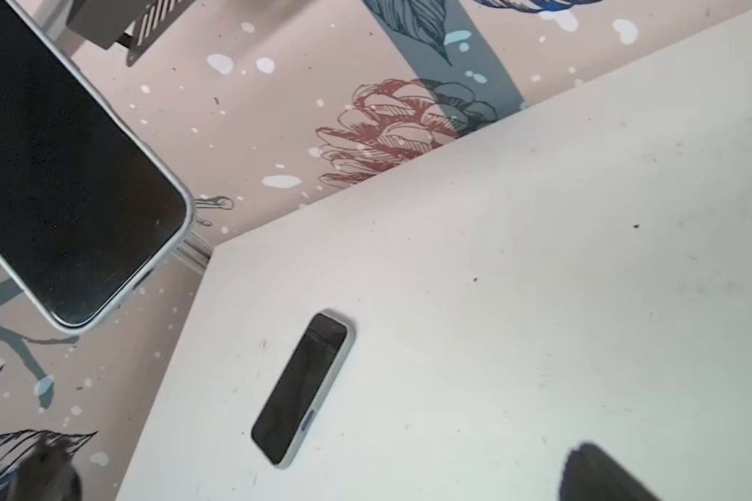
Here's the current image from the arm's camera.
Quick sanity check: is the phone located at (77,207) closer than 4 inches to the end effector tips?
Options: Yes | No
No
